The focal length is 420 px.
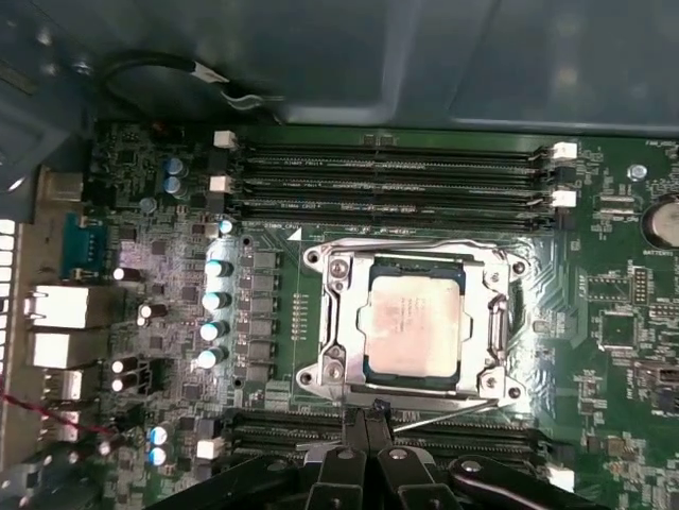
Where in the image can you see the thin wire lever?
(451, 412)

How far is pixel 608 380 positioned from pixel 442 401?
0.07m

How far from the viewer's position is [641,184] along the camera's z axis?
0.630 feet

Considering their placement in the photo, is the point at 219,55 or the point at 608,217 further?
the point at 608,217

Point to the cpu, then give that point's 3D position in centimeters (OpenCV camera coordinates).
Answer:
(414,324), at (3.4, 2.8, 18.6)

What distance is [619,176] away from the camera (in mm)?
193

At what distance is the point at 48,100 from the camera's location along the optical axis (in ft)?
0.47

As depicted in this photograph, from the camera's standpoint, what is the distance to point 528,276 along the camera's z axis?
192 millimetres

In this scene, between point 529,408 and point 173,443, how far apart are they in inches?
6.51

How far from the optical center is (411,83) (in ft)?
0.53

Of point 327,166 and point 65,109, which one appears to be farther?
point 327,166

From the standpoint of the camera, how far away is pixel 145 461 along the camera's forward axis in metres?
0.20

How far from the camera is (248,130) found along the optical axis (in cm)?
20.3

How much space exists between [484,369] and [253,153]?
0.473ft

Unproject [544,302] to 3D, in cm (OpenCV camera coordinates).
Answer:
(9.5, 1.9, 19.1)

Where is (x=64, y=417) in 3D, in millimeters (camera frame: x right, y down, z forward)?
(-122, 69, 185)

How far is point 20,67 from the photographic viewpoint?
13.2 cm

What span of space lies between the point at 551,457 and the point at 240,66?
0.20 m
